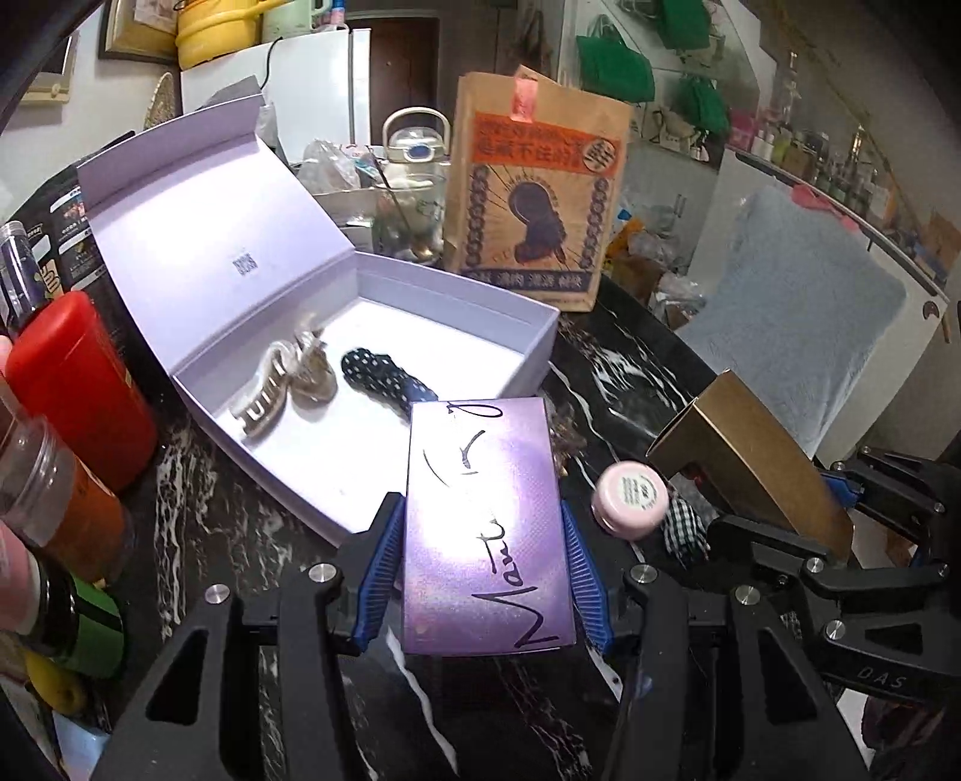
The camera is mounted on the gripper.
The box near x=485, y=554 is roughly 1.9 in across.
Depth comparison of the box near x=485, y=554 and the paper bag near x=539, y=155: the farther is the paper bag.
